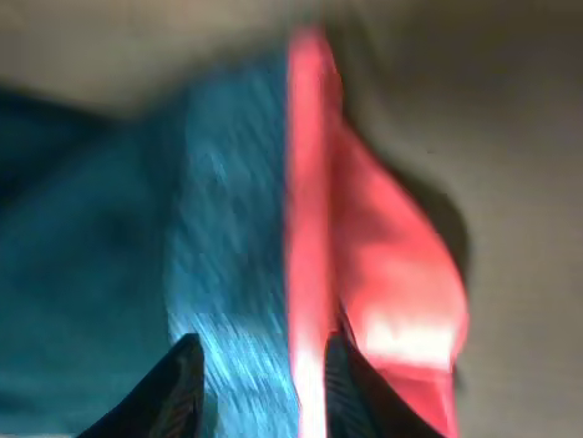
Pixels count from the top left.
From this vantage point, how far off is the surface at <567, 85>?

Approximately 15 cm.

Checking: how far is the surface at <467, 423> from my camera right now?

Approximately 19 cm.

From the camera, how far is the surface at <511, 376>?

Approximately 18 cm.

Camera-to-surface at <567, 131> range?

Approximately 15 cm.

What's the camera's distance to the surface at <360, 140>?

Approximately 16 cm.

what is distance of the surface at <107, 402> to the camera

Approximately 18 cm.

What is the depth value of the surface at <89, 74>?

Approximately 17 cm.

